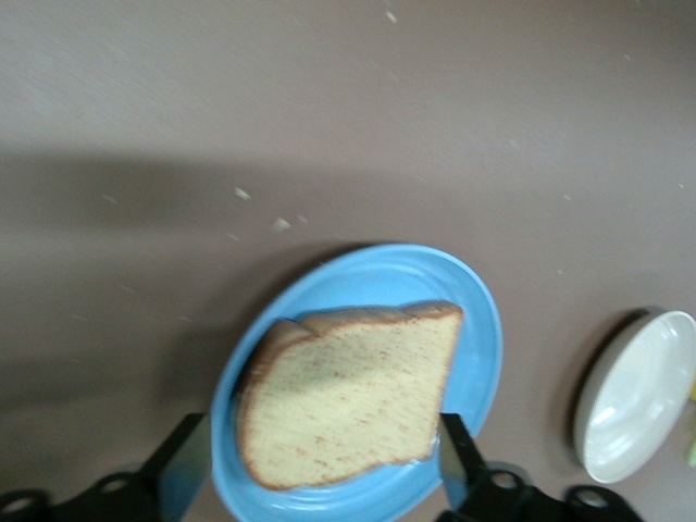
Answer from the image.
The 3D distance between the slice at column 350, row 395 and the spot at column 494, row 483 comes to 14.3 centimeters.
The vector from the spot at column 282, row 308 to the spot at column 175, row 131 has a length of 9.8 centimeters.
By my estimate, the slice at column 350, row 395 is 24.3 centimeters from the camera.
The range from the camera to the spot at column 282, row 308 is 21.9 centimeters.
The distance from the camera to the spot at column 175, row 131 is 18.6 centimeters.
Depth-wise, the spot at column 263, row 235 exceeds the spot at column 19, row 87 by 6.1 centimeters.
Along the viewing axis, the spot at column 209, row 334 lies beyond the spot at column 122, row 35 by 5.0 centimeters.
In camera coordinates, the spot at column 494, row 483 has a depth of 10.7 centimeters.
